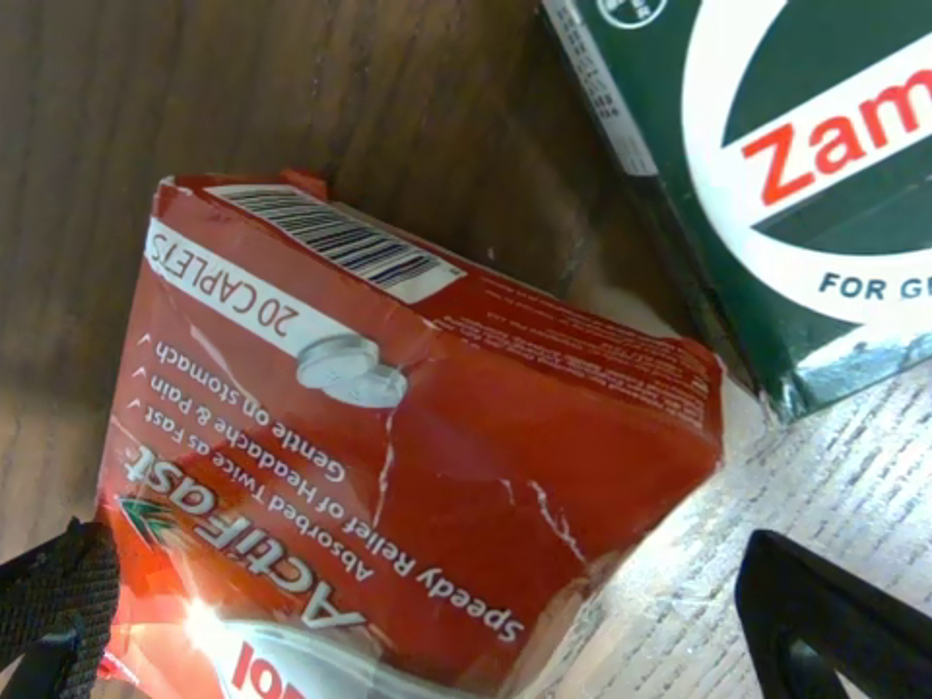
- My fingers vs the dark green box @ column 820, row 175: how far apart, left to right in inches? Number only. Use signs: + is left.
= -1.8
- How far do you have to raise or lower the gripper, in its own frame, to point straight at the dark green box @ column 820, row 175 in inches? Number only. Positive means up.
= 2.3
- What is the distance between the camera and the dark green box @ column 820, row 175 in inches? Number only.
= 2.8
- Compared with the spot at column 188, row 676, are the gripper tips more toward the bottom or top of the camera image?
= top
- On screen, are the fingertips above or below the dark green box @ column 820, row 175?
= below
